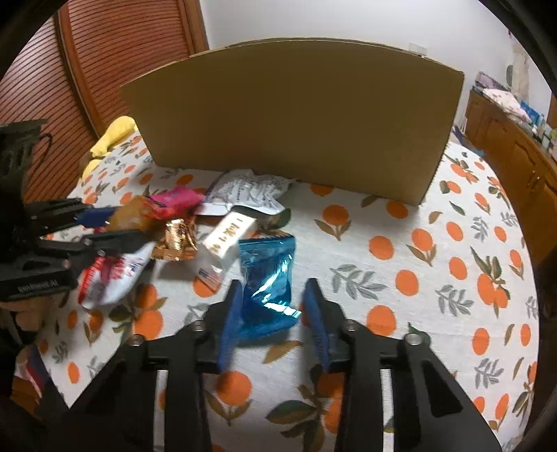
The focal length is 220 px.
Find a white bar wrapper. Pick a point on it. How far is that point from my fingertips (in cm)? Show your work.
Where the fingertips would meet: pixel (274, 289), depth: about 12.9 cm
White bar wrapper: pixel (217, 253), depth: about 13.6 cm
Forward = object depth - fingertip depth = 13.6 - 12.9 = 0.7 cm
Right of the fingertips: about -3.7 cm
Down from the fingertips: about -2.2 cm
Straight-line distance = sqrt(forward^2 + right^2 + down^2) = sqrt(0.7^2 + (-3.7)^2 + (-2.2)^2) = 4.4 cm
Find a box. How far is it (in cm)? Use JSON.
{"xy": [351, 115], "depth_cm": 12.2}
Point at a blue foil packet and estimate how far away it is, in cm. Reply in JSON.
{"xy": [267, 258], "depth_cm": 12.9}
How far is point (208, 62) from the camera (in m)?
0.115
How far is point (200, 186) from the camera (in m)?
0.205
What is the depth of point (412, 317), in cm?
10.6
